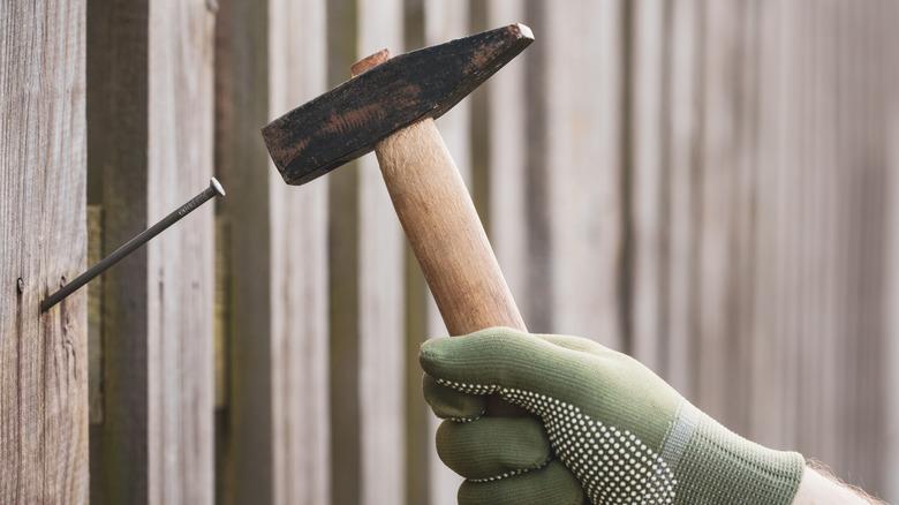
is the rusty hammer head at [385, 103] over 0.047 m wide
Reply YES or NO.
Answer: NO
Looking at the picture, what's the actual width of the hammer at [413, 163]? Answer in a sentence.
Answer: It's about 0.109 m across.
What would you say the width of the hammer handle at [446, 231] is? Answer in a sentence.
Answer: I'd put it at 0.028 m.
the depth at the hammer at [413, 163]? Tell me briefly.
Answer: Roughly 0.510 m from the viewpoint.
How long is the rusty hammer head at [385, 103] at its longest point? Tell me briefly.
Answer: Probably 0.110 m.
